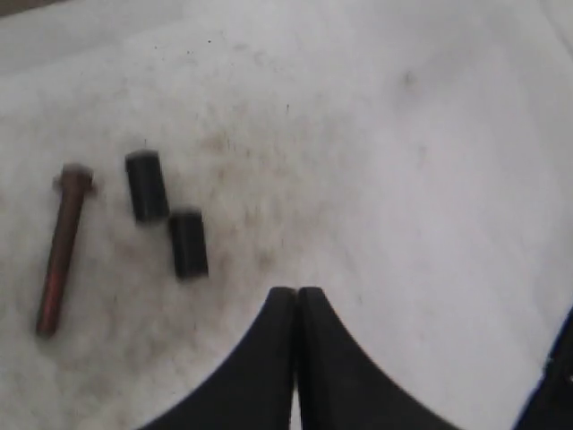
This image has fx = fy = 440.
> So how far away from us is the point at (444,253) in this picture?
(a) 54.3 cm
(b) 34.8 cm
(b) 34.8 cm
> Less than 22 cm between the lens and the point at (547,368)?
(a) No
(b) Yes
(a) No
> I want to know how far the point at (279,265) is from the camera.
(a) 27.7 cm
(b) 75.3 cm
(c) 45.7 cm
(a) 27.7 cm
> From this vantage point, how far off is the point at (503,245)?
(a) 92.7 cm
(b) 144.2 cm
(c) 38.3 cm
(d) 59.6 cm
(c) 38.3 cm
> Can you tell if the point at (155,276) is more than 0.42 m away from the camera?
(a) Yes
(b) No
(b) No
